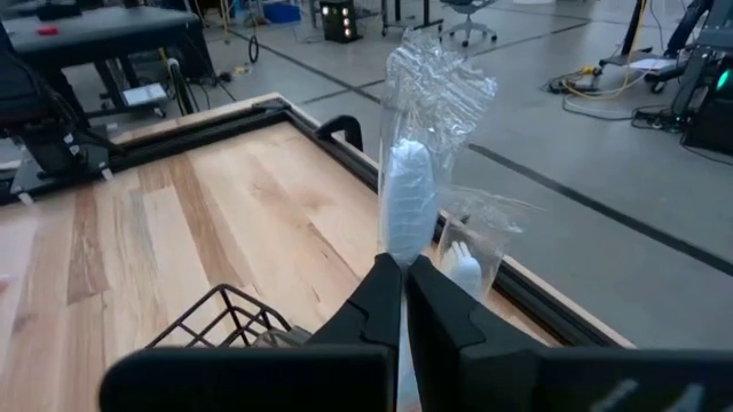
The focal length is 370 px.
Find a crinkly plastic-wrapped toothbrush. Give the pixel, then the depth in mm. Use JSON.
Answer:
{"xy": [409, 196], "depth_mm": 99}

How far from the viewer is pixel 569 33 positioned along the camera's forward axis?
4305 millimetres

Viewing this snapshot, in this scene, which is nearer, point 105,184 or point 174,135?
point 105,184

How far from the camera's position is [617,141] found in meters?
2.29

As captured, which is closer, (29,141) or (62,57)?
(29,141)

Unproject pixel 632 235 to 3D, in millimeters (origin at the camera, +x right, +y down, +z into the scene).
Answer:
(1168, 125, 1617)

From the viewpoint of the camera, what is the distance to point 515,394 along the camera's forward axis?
4.1 centimetres

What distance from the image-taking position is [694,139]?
2162mm

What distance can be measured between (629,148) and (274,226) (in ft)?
8.10

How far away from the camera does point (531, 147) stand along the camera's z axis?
7.626ft

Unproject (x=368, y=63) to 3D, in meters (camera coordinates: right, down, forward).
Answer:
(0.019, -1.549, 4.012)

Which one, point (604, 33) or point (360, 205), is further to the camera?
point (604, 33)

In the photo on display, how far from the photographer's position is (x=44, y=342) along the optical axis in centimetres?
33.9

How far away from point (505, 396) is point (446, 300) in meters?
0.03

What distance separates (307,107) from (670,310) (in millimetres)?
2690

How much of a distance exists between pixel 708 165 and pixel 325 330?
2701mm

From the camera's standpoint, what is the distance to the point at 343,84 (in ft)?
11.56

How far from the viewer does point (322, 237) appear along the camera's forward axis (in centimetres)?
42.9
